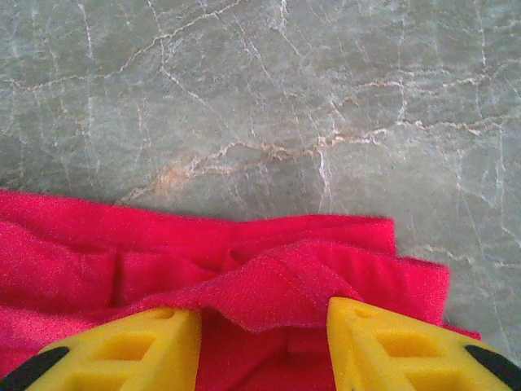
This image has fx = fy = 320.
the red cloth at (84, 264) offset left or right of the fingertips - Left 2 inches.
